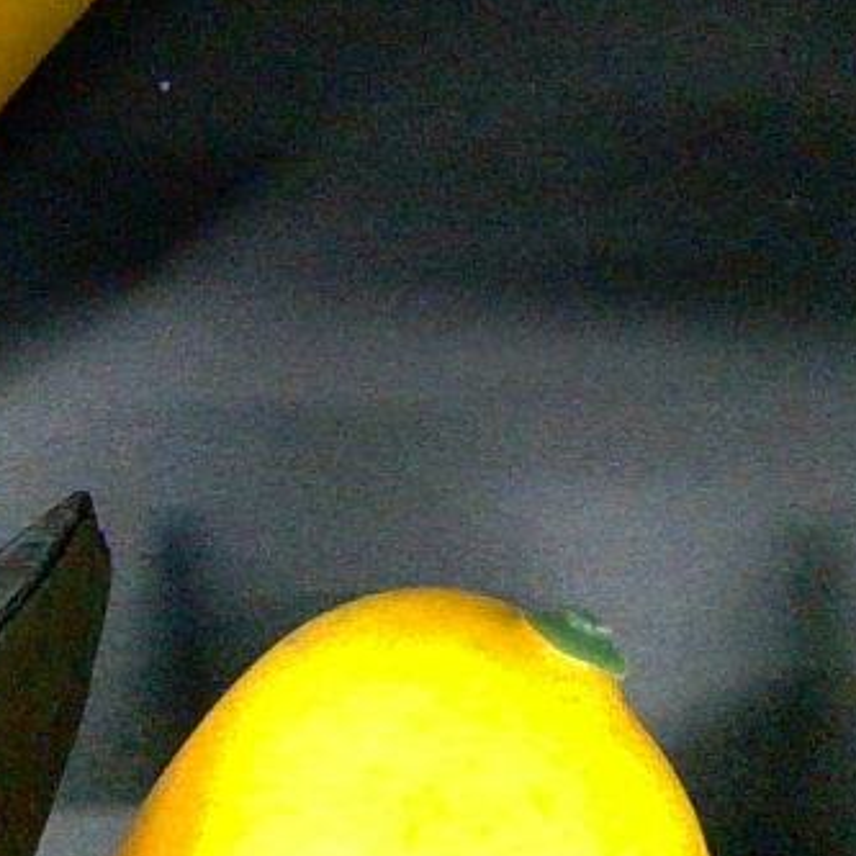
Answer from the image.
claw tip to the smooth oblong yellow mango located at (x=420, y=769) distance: 2.8 cm
